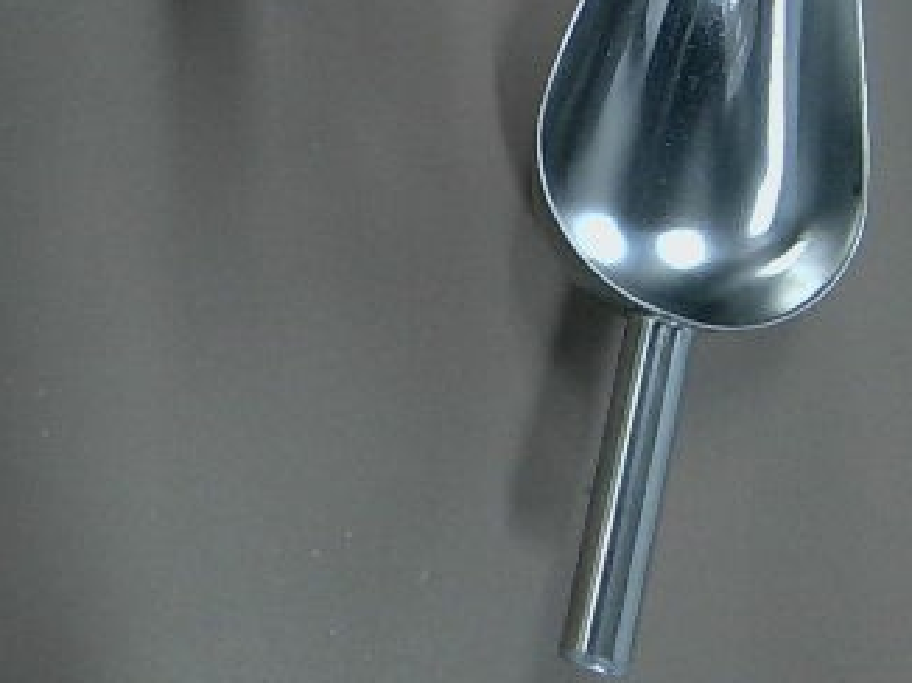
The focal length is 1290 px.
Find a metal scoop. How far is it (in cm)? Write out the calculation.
Location: (706, 172)
Edges: (580, 267), (846, 267)
Span in pixels = 846 - 580 = 266 px
Actual span ~ 7.3 cm
Depth = focal length * actual span / span in pixels = 1290 * 7.3 / 266 = 35.4 cm
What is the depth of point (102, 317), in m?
0.39
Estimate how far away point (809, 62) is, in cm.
38.1
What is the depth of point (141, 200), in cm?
38.9
